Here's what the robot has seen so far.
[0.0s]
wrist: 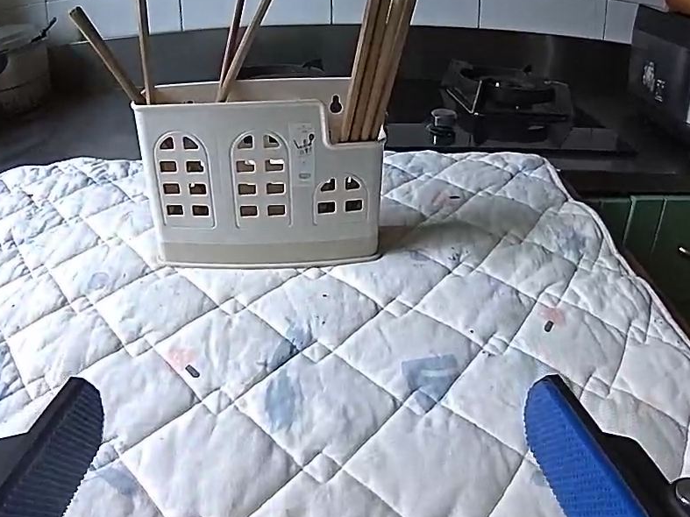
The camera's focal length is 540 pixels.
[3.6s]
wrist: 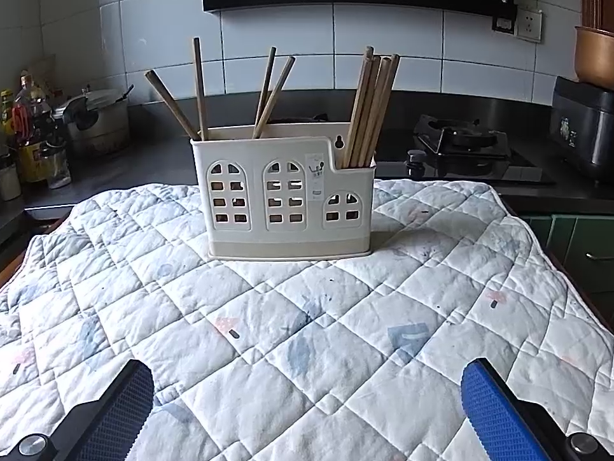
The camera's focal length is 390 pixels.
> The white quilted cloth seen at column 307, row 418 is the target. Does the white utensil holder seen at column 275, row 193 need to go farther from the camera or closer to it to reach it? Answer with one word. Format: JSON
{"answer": "closer"}
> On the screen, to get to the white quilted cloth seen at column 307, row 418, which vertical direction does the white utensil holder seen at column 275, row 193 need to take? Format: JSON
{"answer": "down"}
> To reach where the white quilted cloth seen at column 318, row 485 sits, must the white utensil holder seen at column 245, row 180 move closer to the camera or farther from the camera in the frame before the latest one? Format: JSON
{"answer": "closer"}
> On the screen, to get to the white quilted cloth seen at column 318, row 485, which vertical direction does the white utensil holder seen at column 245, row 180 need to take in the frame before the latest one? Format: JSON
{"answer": "down"}
